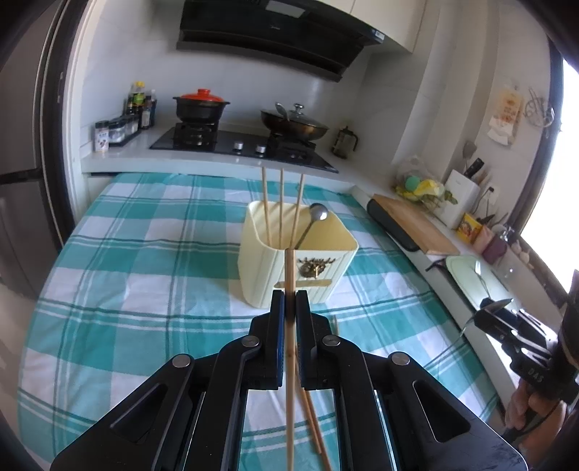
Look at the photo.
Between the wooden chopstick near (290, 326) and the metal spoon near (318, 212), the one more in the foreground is the wooden chopstick.
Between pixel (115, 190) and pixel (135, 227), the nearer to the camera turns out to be pixel (135, 227).
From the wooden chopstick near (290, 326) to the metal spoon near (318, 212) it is 301 millimetres.
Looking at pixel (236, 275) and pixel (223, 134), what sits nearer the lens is pixel (236, 275).
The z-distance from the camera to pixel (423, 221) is 688 millimetres.
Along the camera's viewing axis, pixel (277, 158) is 811 millimetres out.
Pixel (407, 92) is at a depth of 772 millimetres.
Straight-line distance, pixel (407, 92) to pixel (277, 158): 718 millimetres.
